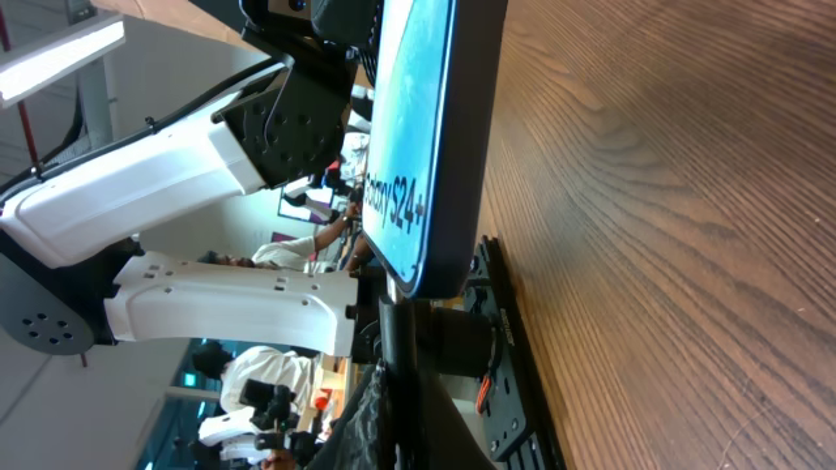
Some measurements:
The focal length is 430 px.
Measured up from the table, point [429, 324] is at 9.8 centimeters.
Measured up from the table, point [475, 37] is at 20.7 centimeters.
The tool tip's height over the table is 19.1 centimeters.
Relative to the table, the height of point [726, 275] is 0.0 centimeters.
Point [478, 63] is 20.5 centimeters above the table.
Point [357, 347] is 15.9 centimeters above the table.
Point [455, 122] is 20.6 centimeters above the table.
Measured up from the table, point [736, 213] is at 0.0 centimeters.
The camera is 22.1 centimeters above the table.
